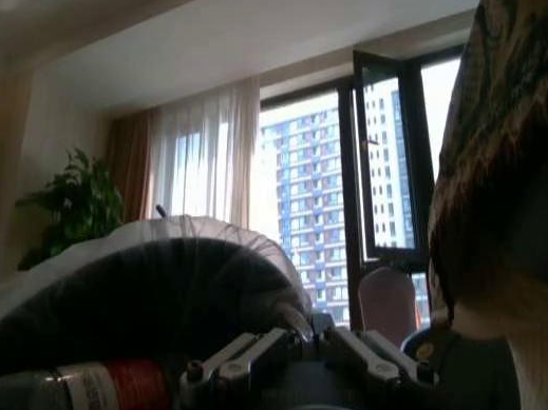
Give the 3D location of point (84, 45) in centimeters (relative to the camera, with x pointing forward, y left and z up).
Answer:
(272.2, 149.4, 94.2)

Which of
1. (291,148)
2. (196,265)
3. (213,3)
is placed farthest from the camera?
(291,148)

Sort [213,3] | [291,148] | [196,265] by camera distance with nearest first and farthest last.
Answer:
[196,265]
[213,3]
[291,148]

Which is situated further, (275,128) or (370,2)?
(275,128)

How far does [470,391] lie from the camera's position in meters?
1.456

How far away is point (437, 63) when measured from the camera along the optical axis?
2.919 meters

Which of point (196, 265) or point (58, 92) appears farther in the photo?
point (58, 92)

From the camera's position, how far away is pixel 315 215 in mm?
2955

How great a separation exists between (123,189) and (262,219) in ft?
4.719

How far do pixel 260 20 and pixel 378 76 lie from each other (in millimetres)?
1074

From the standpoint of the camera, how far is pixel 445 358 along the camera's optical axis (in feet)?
4.981

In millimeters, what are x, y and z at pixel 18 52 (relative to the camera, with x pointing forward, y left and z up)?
(2993, 2215, 993)

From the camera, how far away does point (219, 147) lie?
3243 mm

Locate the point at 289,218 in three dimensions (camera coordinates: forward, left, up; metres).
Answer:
(3.012, -0.135, -0.092)

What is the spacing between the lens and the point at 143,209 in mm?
3216

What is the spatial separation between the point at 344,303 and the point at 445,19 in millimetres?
1822

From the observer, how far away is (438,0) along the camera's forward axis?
8.010 feet

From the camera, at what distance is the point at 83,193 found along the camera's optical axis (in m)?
2.579

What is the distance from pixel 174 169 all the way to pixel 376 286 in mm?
2075

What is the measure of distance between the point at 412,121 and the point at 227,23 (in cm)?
160.0

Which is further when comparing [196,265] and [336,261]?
[336,261]

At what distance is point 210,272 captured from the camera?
0.822 feet

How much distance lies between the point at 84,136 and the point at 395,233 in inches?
115.17
